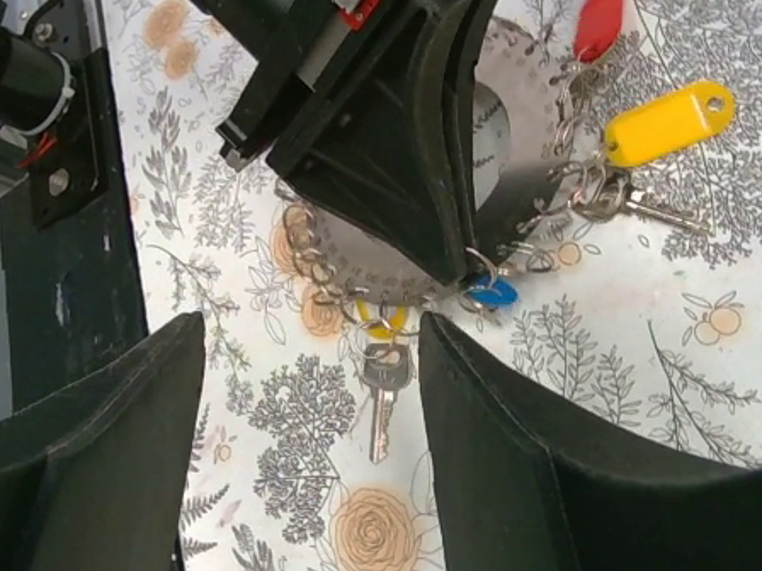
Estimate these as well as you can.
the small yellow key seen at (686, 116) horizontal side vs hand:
Right
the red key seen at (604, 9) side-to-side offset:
Right 12.1 cm
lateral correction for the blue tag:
Right
